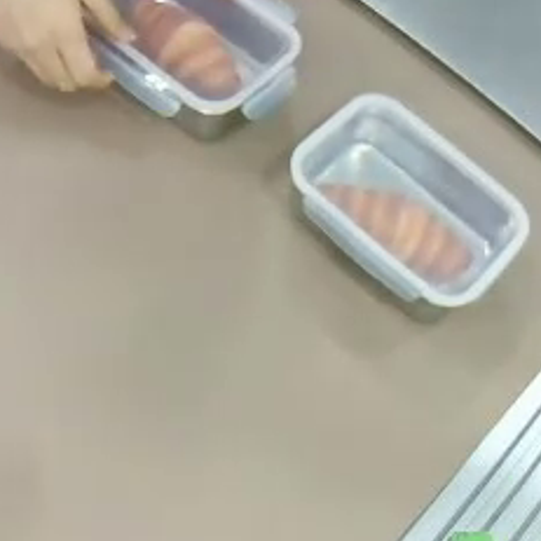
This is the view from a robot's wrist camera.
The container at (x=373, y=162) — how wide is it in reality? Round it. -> About 8 inches
